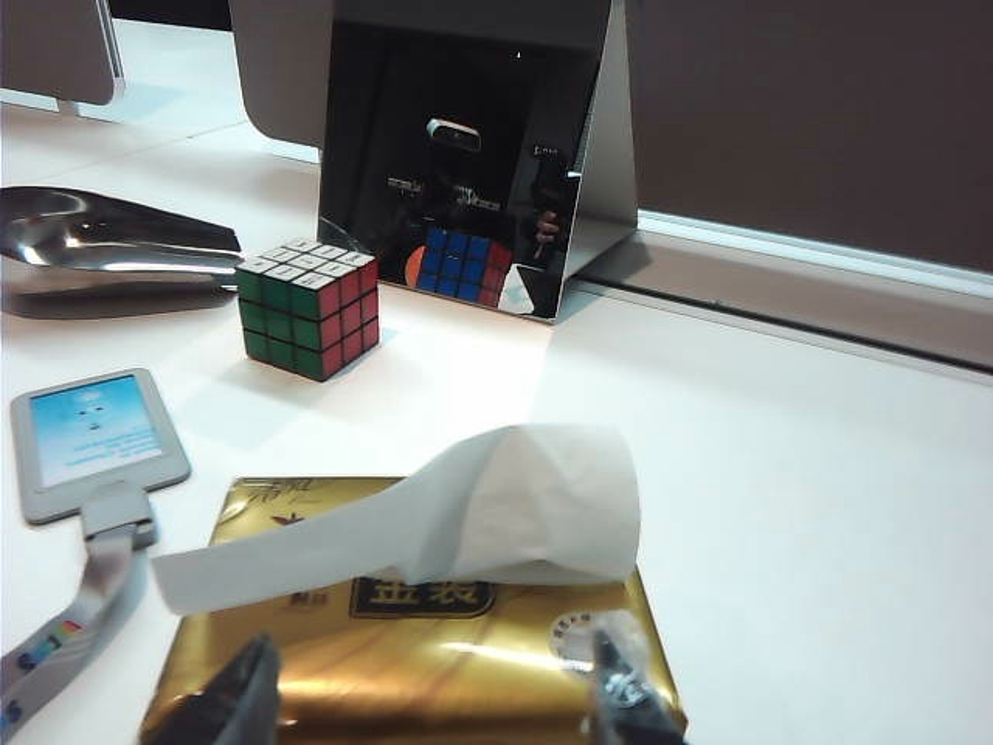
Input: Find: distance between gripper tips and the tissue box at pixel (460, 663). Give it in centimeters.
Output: 9.9
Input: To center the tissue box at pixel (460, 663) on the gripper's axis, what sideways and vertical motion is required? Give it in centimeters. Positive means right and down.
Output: -0.4, 8.2
